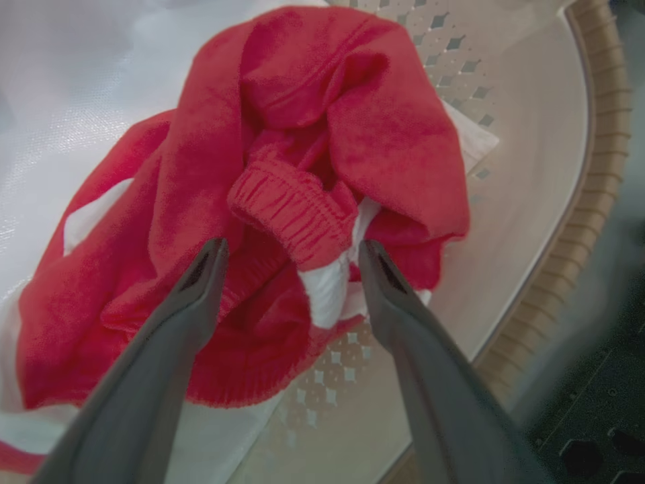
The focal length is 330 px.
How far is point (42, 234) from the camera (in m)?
0.162
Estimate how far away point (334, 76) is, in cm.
10.8
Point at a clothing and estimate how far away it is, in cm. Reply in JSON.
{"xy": [324, 101], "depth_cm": 11.1}
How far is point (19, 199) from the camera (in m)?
0.158
